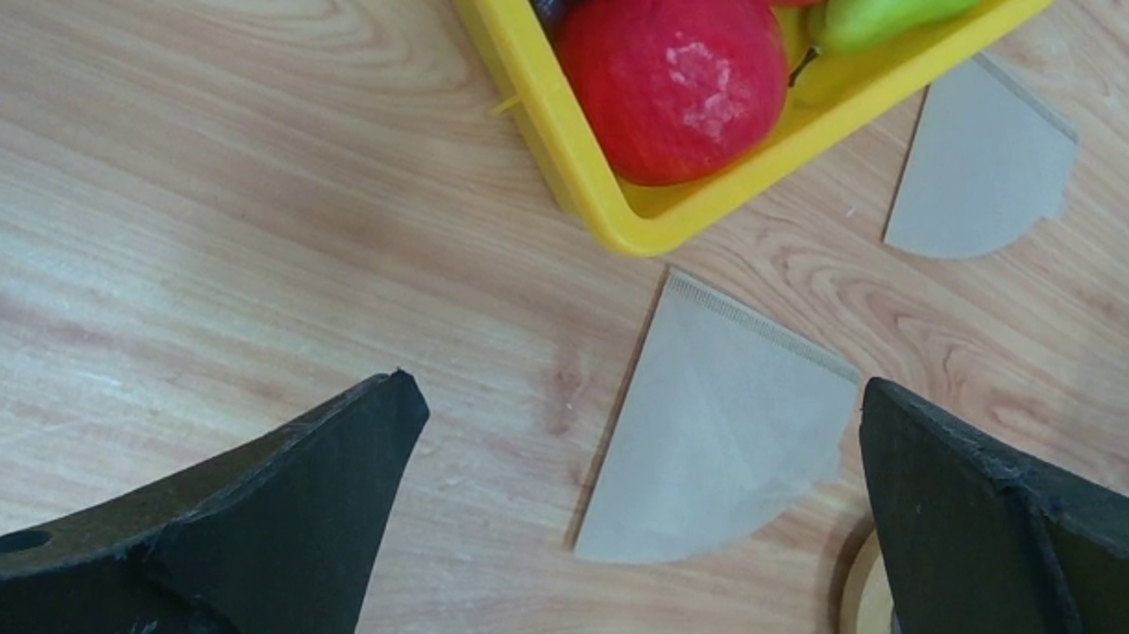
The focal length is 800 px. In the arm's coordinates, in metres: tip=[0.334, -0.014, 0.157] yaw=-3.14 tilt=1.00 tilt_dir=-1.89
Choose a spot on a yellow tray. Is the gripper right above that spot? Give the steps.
Yellow tray: pixel (642, 220)
Where the gripper would land: (442, 354)
Error right in the image ≈ 0.046 m
Error up in the image ≈ 0.045 m
Image right, in the arm's axes = (cos(yaw), sin(yaw)) = (cos(-3.14), sin(-3.14)) = (-1.000, -0.002)
Image up, in the arm's axes = (-sin(yaw), cos(yaw)) = (0.002, -1.000)
Move = error right * image right + error up * image up = 0.046 * (-1.000, -0.002) + 0.045 * (0.002, -1.000) = (-0.046, -0.045) m
Target = tip + move = (0.334, -0.014) + (-0.046, -0.045) = (0.288, -0.059) m
Length of the move = sqrt((-0.046)^2 + (-0.045)^2) = 0.064 m
Lined up (within 0.02 m)? 0.064 >= 0.02, so no
